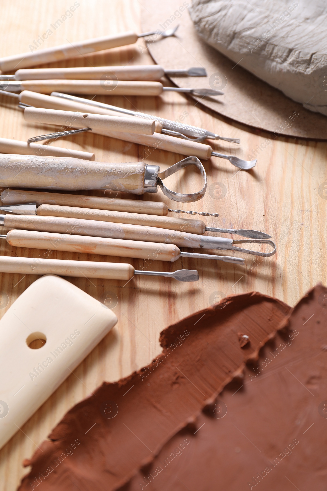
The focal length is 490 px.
Find the distance between the paint-stained wooden handle at <102, 229> and the wooden handle at <93, 246>. Measure in inches.
0.4 inches
Would a 0.8 inches slot accommodate the paint-stained wooden handle at <102, 229> widthwise? Reply YES or NO.
YES
open gripper how much for the wooden handle at <93, 246> in inches?
0.4 inches
